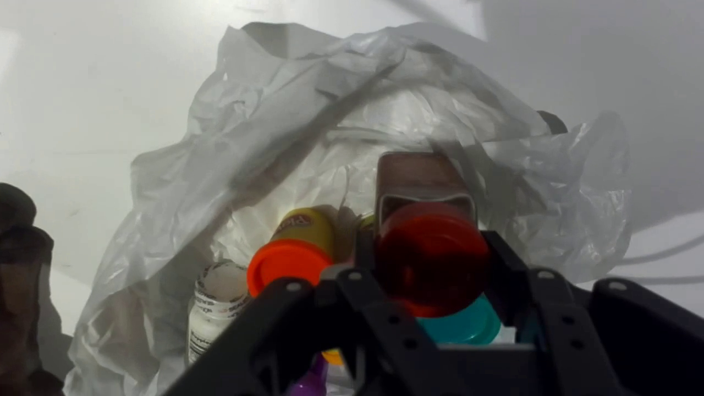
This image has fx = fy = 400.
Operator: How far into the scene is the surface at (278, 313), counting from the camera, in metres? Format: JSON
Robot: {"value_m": 0.11}
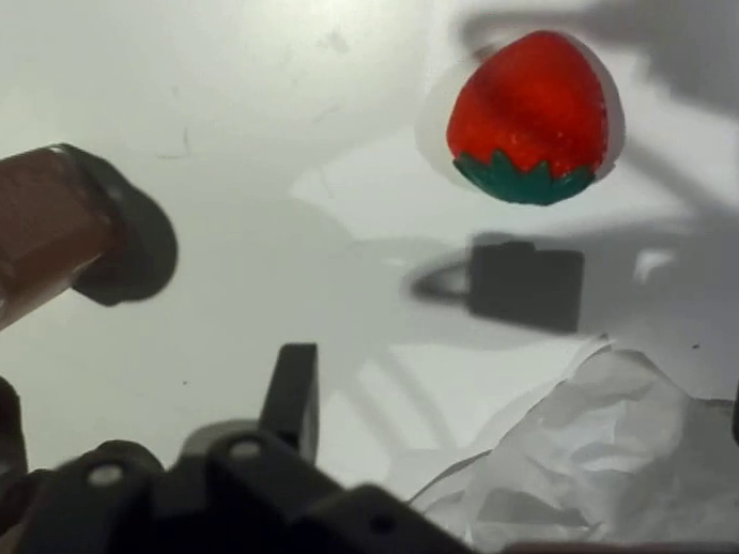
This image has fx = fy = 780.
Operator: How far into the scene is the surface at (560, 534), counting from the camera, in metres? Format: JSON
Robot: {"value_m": 0.23}
